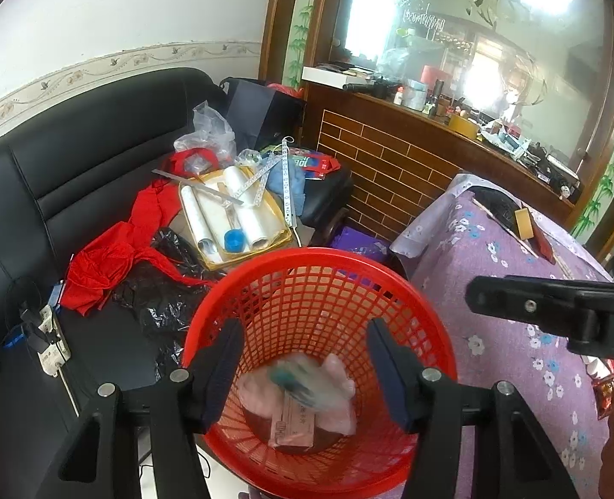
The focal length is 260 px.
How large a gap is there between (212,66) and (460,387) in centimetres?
145.0

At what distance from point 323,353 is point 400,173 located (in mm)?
811

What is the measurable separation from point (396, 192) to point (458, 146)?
311 mm

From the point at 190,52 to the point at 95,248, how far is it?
956 mm

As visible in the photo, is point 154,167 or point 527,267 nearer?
point 527,267

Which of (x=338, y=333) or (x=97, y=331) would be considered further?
(x=97, y=331)

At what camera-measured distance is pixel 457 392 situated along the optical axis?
0.063m

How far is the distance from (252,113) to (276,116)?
0.101m

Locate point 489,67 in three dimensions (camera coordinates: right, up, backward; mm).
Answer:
(708, 712, -646)

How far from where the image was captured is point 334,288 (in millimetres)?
261

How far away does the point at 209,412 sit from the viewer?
6.2 centimetres

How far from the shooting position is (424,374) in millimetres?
74

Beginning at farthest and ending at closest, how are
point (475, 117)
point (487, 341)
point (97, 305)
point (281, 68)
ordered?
point (281, 68)
point (475, 117)
point (97, 305)
point (487, 341)

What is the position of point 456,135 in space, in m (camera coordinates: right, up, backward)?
(0.499, 0.382, -0.720)

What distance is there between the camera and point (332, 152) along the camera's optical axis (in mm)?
1077

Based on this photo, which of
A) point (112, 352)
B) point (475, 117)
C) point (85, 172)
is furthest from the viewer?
point (475, 117)

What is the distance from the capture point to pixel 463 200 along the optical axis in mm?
491

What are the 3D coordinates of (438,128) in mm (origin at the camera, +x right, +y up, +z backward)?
(447, 414, -750)

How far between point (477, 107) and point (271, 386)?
1113 millimetres

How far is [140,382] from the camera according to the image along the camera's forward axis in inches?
16.75

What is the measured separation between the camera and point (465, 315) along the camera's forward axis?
259 millimetres

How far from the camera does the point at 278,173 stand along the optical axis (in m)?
0.871

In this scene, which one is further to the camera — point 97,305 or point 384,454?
point 97,305
